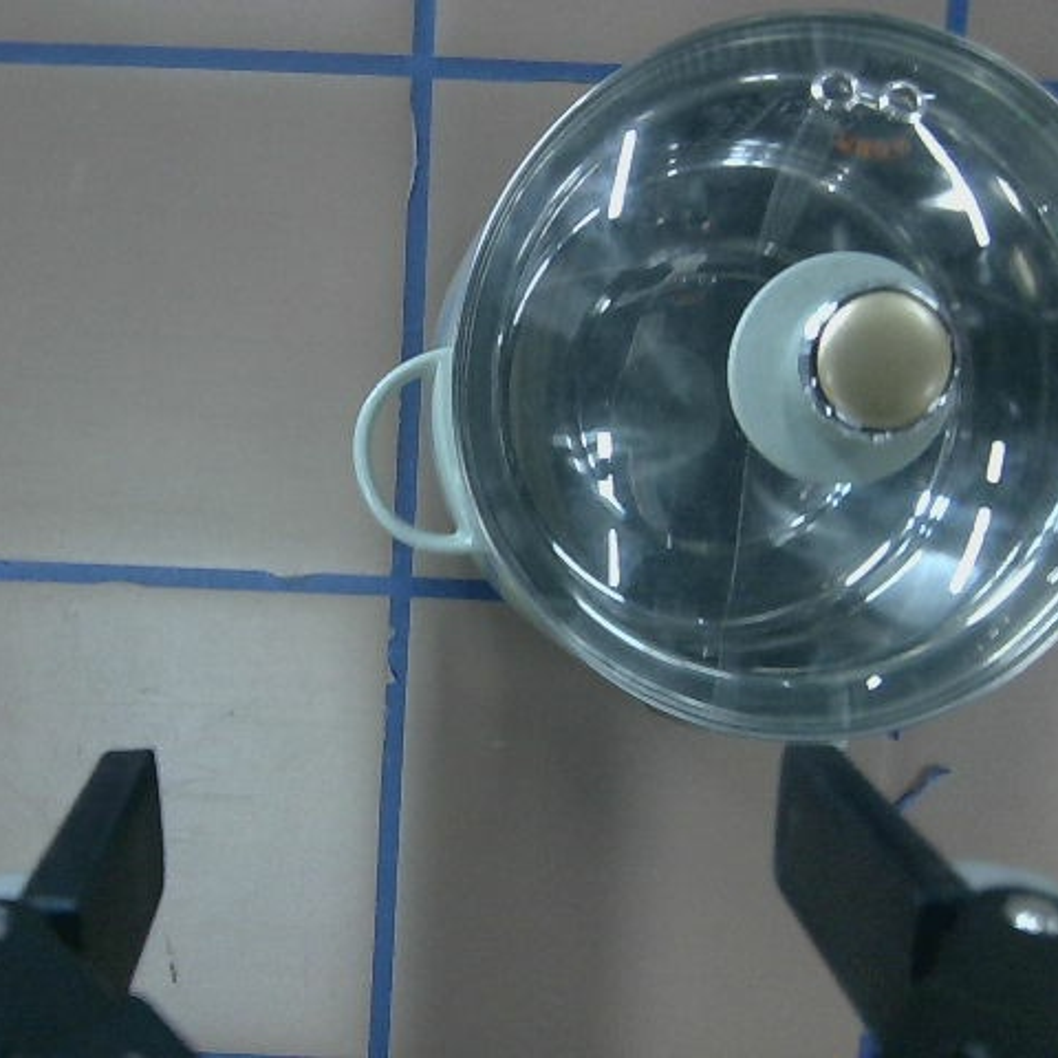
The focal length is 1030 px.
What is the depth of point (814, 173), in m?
0.381
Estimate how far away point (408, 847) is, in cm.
49.6
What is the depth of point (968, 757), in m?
0.491
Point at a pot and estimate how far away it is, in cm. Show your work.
Pixel: (754, 362)
Opposite edges: (608, 679), (1010, 67)
Span in pixels = √((1010 - 608)² + (679 - 67)²) = 732 px
Physical span ≈ 23.8 cm
Depth = focal length × physical span / span in pixels = 1030 × 23.8 / 732 = 33.5 cm
